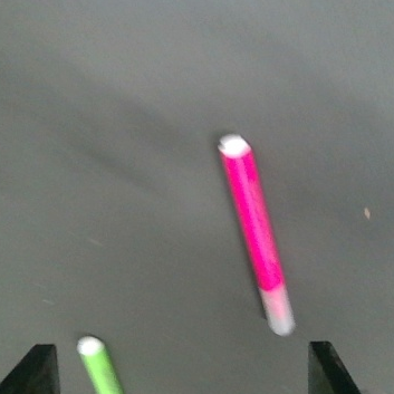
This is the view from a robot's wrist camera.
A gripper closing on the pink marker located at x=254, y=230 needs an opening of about 0.016m.
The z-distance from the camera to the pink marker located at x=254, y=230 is 0.247m.
